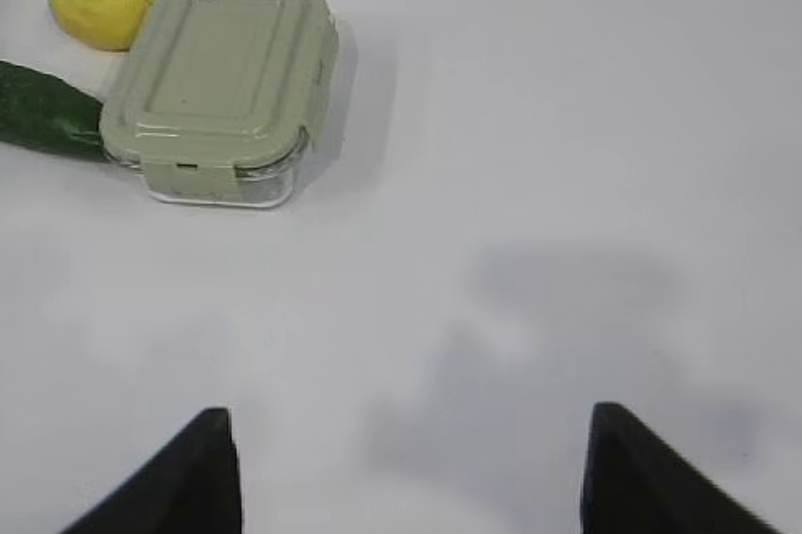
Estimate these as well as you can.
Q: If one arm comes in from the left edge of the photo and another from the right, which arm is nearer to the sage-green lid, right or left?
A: Left.
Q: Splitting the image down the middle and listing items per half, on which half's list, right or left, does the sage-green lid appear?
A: Left.
